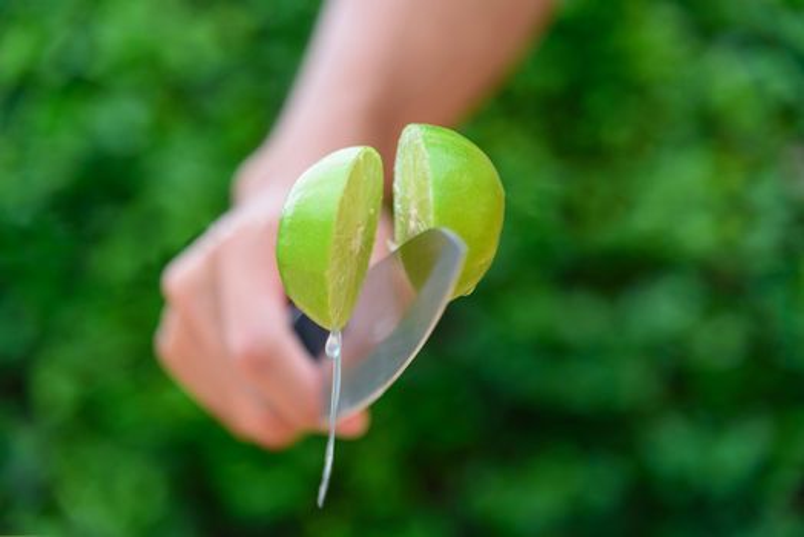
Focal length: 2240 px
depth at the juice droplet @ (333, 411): 23 in.
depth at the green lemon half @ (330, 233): 23 in.
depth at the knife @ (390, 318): 26 in.
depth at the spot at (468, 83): 38 in.
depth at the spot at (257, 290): 33 in.
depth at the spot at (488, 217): 23 in.
